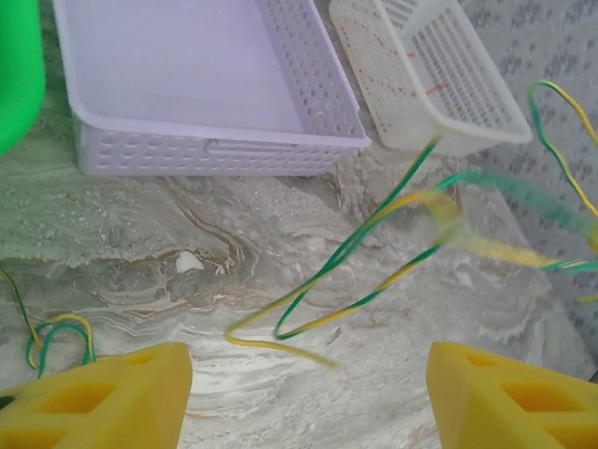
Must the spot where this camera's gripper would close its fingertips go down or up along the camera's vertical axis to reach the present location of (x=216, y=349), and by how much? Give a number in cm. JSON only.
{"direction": "down", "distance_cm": 5.9}

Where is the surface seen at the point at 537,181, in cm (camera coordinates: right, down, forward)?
(43.0, -7.9, 66.7)

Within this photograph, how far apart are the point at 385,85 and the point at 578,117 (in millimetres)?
378

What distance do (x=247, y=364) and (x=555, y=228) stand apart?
627 millimetres

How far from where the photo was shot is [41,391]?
2.62 inches

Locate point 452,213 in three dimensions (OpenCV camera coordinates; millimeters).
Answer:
(219, -17, 537)

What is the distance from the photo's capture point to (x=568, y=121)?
0.620 metres

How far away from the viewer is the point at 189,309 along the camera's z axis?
28.0 centimetres

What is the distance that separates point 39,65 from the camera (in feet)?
0.645

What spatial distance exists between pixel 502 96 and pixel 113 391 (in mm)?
664

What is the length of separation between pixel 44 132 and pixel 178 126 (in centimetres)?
11.9

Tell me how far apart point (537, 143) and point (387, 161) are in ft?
1.155

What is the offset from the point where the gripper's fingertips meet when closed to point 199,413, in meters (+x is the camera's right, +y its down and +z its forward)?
(-0.074, 0.096, 0.160)

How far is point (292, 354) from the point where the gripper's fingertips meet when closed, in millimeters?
229

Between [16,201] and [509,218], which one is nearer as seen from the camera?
[16,201]

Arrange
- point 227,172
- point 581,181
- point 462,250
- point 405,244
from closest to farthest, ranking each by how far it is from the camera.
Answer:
point 227,172
point 405,244
point 462,250
point 581,181

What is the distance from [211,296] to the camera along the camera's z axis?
294 millimetres

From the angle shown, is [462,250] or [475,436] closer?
[475,436]

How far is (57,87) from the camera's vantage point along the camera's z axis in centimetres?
29.8

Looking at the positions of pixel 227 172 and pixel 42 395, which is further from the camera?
pixel 227 172

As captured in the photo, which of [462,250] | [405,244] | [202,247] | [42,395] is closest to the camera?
[42,395]

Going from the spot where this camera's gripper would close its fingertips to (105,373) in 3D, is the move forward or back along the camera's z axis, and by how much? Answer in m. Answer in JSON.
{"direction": "back", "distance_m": 0.020}

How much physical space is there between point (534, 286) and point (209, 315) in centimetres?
52.7

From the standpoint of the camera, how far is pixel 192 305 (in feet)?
0.926

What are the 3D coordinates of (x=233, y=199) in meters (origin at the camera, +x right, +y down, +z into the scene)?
(-0.066, -0.024, 0.344)

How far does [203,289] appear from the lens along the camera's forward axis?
0.292m

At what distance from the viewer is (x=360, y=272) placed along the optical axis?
39.0cm
